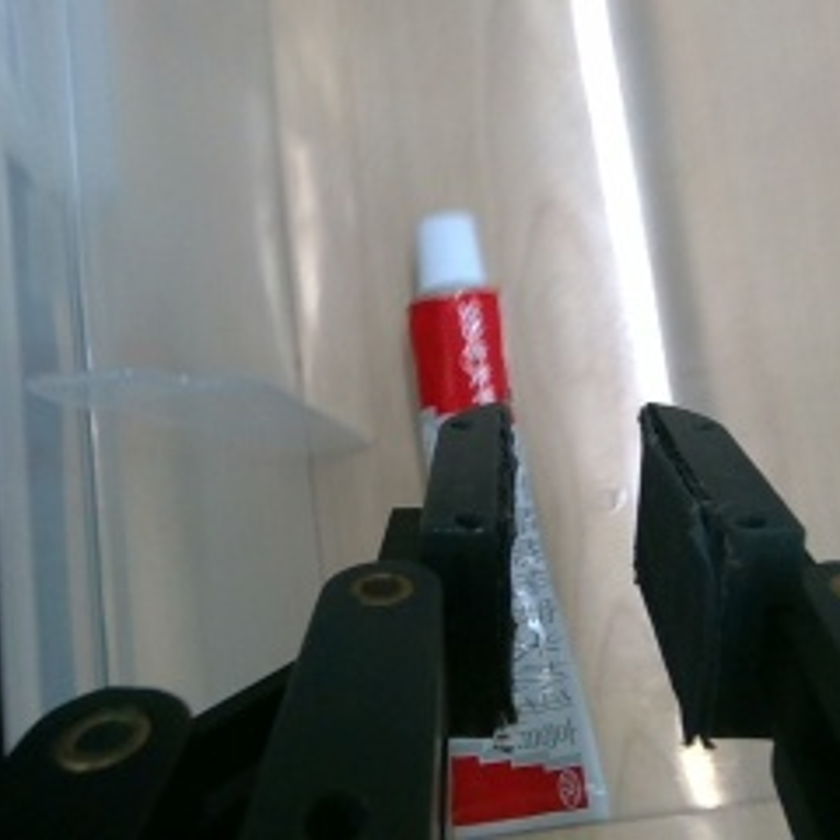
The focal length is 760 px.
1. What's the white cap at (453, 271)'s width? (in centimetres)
Best guess: 1.4 centimetres.
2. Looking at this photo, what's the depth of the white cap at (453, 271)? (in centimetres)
It's about 18.3 centimetres away.
